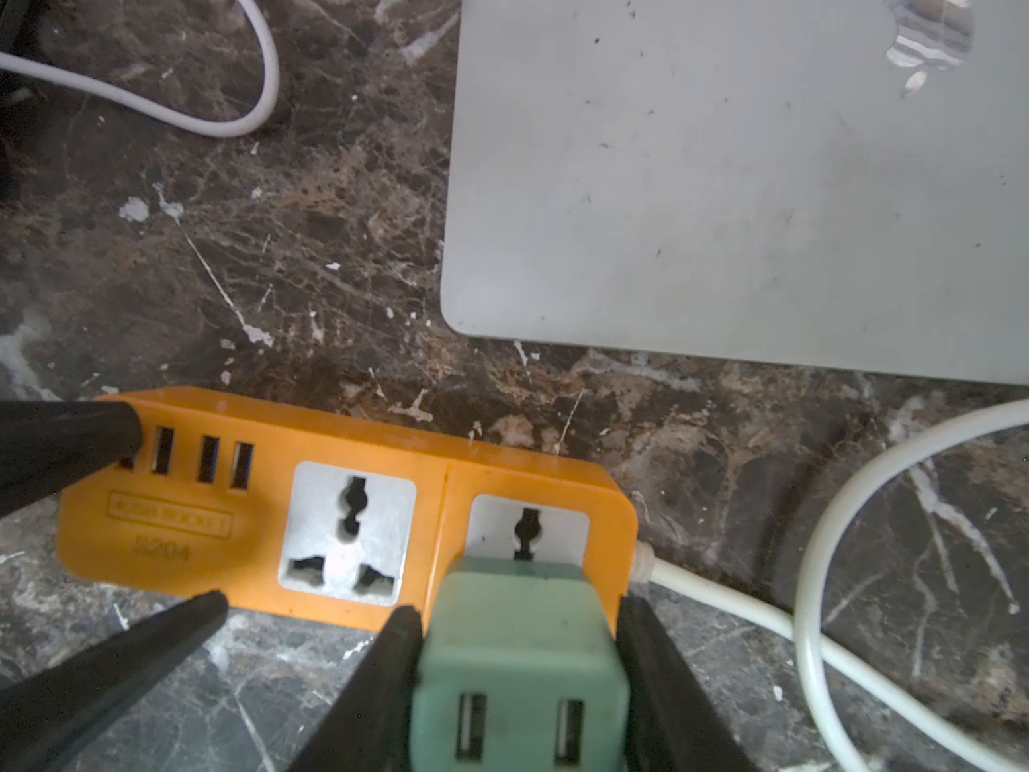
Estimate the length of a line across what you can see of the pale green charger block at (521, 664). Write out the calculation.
True size ≈ 3.7 cm
Opposite edges: (417, 664), (622, 664)
Size in the image = 622 − 417 = 205 px
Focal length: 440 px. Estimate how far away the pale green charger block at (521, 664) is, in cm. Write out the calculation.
Depth = focal length × true size / size in the image = 440 × 3.7 / 205 = 7.9 cm
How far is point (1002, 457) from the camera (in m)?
0.163
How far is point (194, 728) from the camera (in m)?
0.153
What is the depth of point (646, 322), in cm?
14.3
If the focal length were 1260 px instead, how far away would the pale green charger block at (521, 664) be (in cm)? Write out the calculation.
Depth = focal length × true size / size in the image = 1260 × 3.7 / 205 = 22.7 cm
